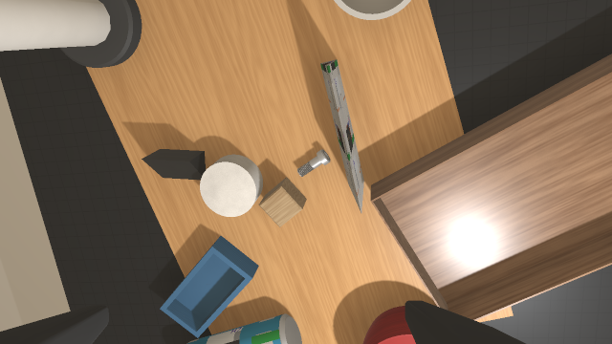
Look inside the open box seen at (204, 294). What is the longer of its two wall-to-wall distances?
approx. 3.8 inches
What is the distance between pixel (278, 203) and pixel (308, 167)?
approx. 1.8 inches
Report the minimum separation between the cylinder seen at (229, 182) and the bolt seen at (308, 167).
approx. 1.6 inches
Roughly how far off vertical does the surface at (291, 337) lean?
approx. 1°
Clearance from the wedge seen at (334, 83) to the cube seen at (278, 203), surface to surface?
approx. 1.9 inches
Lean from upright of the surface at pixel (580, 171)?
approx. 90°
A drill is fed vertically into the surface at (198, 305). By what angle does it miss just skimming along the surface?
approx. 90°
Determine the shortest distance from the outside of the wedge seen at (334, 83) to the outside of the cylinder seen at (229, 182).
approx. 3.5 inches
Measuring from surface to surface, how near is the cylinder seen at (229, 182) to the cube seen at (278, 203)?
approx. 0.2 inches
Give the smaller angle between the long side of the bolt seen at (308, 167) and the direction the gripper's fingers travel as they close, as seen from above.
approx. 35°
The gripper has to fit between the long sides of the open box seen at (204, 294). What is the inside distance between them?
approx. 1.7 inches
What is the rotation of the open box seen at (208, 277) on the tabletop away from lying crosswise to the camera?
approx. 51°
